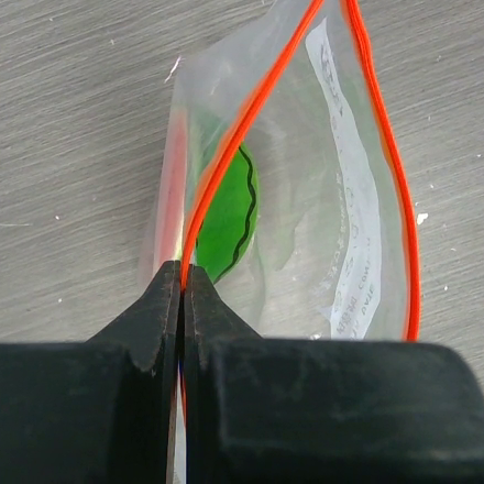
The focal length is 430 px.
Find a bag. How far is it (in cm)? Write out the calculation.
Position in the image: (285, 197)
Opposite edges: (166, 147), (396, 147)
Size in pixels = 396 - 166 = 230 px
Real size ≈ 19.1 cm
Distance = focal length × real size / size in pixels = 430 × 19.1 / 230 = 35.7 cm
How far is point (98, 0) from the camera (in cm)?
35.7
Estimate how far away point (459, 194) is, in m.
0.354
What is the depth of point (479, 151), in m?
0.350
